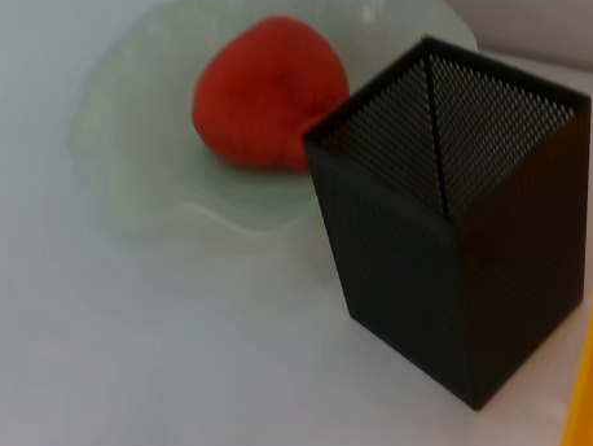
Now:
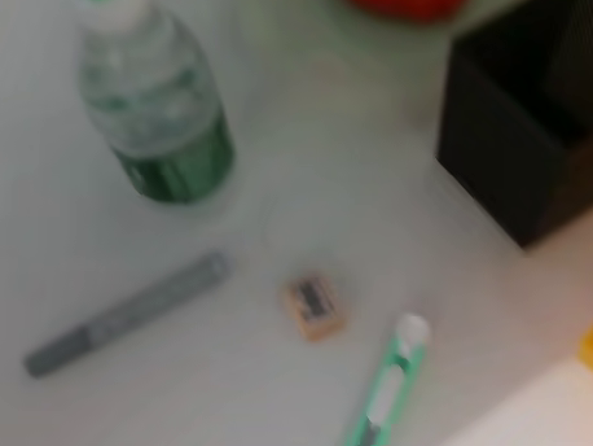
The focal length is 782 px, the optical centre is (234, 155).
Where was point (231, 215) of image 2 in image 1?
[130, 442]
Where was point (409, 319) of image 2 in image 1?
out of view
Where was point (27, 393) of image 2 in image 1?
out of view
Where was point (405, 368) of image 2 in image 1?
out of view
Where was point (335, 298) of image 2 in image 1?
out of view
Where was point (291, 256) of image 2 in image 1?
out of view
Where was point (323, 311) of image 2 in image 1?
out of view
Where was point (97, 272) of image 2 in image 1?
out of view
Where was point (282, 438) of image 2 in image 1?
out of view
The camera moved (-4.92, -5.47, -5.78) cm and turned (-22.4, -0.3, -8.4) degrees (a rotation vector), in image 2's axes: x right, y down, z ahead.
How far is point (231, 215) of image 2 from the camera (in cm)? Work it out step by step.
Same point in image 1: (130, 442)
Lens distortion: small
Corrected for the turn = (130, 442) rotated by (22.4, 0.3, 8.4) degrees = (123, 109)
Shift in x = 123 - 231 = -108 px
Pixels from centre = 123 - 234 = -111 px
Depth = (focal length · move right - pixels from centre · move ahead) / shift = (782 · (-4.92) - (-111) · (-5.78)) / (-108) = (-3847.44 - 641.58) / (-108) = -4489.02 / (-108) = 41.6 cm
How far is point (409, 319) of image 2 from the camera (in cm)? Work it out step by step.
Same point in image 1: out of view, so can't triangulate
Depth ≈ 37.5 cm
